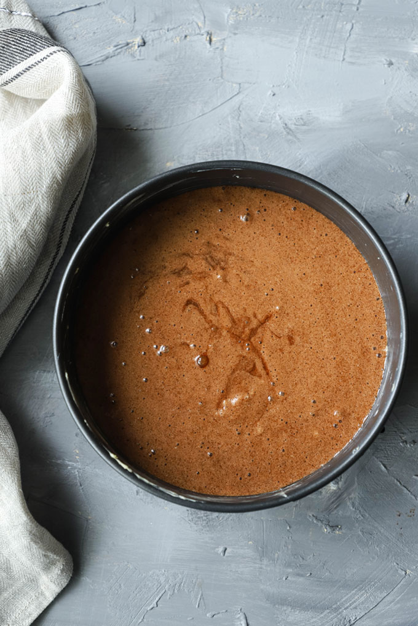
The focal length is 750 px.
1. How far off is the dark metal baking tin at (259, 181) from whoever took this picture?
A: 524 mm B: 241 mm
A
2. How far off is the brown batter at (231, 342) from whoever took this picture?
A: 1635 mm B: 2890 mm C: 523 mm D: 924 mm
C
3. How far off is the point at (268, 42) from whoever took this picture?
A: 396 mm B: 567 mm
B
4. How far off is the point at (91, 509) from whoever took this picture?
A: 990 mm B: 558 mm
B
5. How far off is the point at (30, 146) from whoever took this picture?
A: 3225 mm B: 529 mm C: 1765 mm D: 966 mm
B
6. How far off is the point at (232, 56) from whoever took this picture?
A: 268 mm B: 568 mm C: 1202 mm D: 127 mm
B
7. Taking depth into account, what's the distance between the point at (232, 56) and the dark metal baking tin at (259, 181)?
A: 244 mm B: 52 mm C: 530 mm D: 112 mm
D
